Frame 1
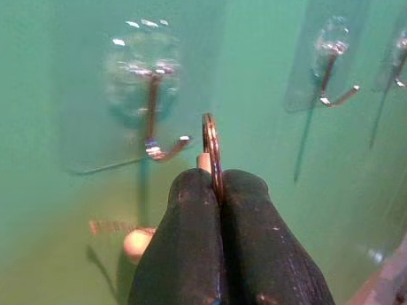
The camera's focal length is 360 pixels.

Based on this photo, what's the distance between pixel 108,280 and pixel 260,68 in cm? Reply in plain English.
Looks like 10.1 cm.
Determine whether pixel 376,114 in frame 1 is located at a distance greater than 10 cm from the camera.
Yep.
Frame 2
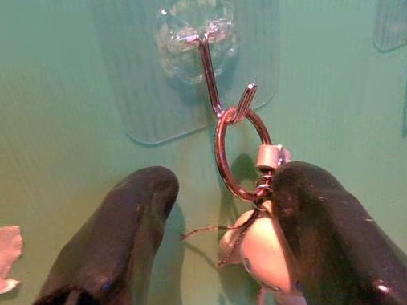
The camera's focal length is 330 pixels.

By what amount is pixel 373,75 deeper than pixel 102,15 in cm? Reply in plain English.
5.5 cm farther.
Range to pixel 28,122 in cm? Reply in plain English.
About 8.3 cm.
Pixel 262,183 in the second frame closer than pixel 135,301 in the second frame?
Nope.
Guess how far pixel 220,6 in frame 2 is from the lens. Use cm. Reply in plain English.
About 9.4 cm from the camera.
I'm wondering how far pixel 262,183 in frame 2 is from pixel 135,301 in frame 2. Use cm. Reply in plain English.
I get 6.3 cm.
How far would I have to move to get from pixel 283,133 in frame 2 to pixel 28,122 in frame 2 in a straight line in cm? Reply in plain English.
approx 8.4 cm
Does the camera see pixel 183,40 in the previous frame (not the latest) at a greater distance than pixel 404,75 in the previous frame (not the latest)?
Nope.
